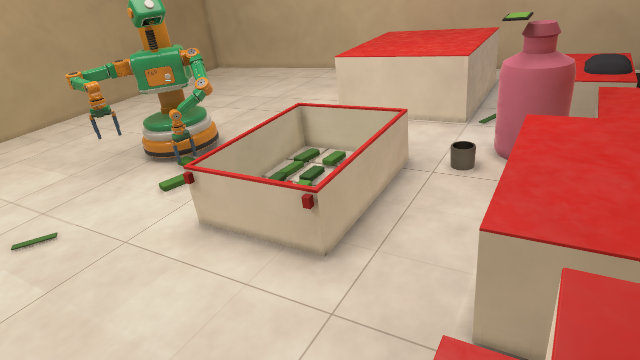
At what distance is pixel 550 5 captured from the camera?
9.302ft

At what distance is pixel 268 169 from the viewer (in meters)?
1.935

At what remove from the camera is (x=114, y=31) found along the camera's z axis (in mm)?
3563

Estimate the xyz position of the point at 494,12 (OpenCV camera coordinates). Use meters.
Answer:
(1.280, -1.229, 3.026)

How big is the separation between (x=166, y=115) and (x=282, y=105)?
889 mm

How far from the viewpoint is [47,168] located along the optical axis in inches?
93.76

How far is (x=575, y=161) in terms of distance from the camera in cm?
104.1

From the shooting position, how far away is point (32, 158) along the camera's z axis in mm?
2573

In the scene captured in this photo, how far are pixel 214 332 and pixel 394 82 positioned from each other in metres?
1.732

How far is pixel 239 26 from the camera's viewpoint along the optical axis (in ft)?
13.963

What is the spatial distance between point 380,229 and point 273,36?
317.1 cm

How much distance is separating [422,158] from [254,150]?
2.534ft

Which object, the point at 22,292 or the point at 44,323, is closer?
the point at 44,323

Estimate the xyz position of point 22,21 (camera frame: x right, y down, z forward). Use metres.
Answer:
(-2.144, -1.142, 2.973)

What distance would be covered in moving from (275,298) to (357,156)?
55.5 centimetres

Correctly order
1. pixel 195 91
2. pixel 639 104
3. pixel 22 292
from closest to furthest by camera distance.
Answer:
1. pixel 22 292
2. pixel 639 104
3. pixel 195 91

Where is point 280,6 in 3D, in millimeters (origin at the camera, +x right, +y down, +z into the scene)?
(-374, -1644, 3909)

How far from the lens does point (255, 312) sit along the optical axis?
115.4 centimetres

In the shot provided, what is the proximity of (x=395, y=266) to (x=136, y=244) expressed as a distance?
3.147 ft

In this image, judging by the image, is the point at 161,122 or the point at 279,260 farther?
the point at 161,122

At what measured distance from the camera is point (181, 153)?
7.312ft

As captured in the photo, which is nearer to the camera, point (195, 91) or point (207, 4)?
point (195, 91)

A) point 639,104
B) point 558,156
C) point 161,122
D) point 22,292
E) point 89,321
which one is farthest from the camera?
point 161,122
